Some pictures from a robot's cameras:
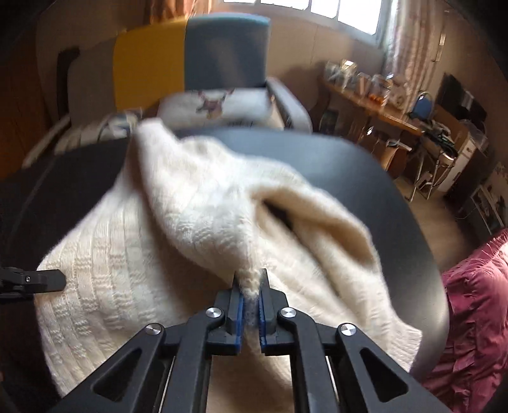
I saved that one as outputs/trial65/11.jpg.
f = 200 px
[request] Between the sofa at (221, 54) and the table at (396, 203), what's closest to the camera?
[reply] the table
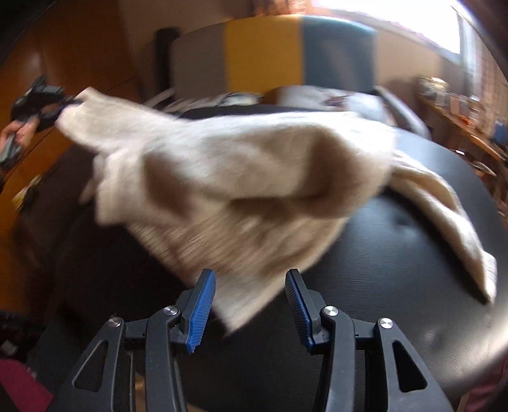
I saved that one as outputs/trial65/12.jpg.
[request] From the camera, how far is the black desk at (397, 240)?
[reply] around 177 mm
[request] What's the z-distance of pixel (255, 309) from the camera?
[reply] around 153 mm
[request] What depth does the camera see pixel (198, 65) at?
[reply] around 774 mm
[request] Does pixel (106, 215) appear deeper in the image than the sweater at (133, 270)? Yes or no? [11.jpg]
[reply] yes
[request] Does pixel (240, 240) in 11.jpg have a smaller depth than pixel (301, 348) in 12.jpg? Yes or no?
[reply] yes
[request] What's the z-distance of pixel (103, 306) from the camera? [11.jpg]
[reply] around 121 mm
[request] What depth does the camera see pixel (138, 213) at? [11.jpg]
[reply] around 176 mm
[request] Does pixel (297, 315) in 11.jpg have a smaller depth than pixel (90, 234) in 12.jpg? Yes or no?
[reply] yes
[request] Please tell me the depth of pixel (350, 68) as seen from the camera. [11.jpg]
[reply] around 802 mm
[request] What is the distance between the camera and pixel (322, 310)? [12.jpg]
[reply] around 72 mm
